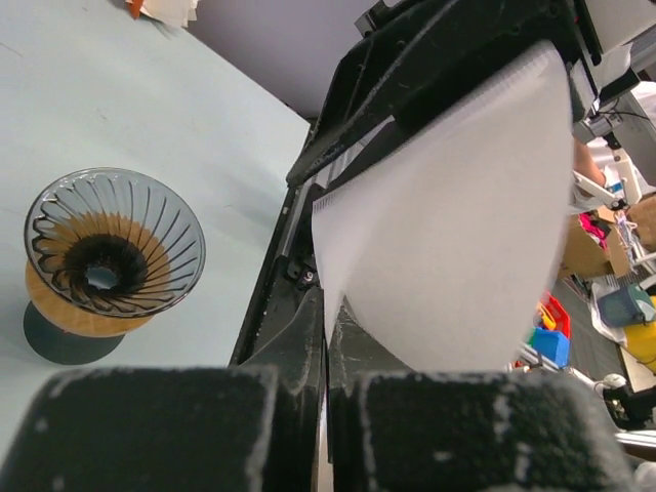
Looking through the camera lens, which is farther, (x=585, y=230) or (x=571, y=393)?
(x=585, y=230)

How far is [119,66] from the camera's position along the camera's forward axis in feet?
1.864

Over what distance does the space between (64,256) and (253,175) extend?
391 mm

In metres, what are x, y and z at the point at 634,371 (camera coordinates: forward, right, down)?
(3.570, 2.733, 1.105)

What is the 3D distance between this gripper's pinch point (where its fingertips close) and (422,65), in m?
0.096

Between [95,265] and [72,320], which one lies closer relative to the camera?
[72,320]

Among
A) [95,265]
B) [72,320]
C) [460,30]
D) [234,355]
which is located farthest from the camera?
[234,355]

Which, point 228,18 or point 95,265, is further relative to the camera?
point 228,18

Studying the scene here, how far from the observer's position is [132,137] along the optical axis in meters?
0.534

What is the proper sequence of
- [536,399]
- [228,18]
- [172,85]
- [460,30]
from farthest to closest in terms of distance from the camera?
[228,18], [172,85], [460,30], [536,399]

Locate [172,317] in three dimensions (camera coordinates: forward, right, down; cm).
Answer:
(46.8, -18.6, 8.0)

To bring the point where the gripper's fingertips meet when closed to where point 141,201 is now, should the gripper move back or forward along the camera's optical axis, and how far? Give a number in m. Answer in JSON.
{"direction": "forward", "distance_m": 0.154}

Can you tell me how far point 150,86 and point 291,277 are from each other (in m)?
0.350

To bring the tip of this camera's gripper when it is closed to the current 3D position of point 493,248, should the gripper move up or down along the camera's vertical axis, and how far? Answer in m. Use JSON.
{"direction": "up", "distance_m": 0.018}

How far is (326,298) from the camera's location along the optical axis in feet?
0.423

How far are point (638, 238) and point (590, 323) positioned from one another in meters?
1.085

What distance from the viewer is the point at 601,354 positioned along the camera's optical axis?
3.390 metres

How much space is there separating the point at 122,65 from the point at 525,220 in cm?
63.2

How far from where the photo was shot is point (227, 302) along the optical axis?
0.521 m

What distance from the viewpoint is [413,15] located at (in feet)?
0.544

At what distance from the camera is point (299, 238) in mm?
638

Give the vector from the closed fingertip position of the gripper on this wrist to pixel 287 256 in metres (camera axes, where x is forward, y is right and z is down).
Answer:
(0.459, -0.065, -0.006)

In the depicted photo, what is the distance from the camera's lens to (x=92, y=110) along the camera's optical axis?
0.515m

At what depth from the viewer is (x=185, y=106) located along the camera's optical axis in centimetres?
61.4

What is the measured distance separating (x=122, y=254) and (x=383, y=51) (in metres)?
0.257

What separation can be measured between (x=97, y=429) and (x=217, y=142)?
0.640 meters

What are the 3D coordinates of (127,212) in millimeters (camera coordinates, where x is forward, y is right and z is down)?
(306, -157, -28)
